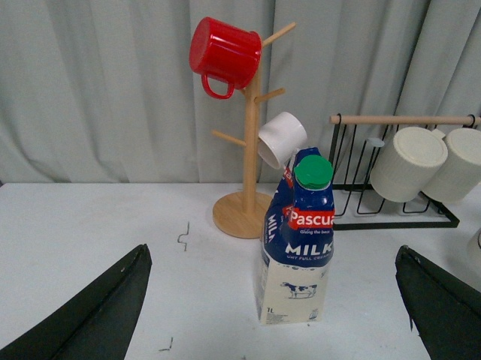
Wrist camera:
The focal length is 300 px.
Query: Swiping the cup at x=282, y=135 away from the gripper: left or right, from the camera's view?
A. left B. right
Result: B
Query: Would you agree or disagree that, from the camera's view, the cup at x=282, y=135 is not on the gripper's left?
A. agree B. disagree
Result: A
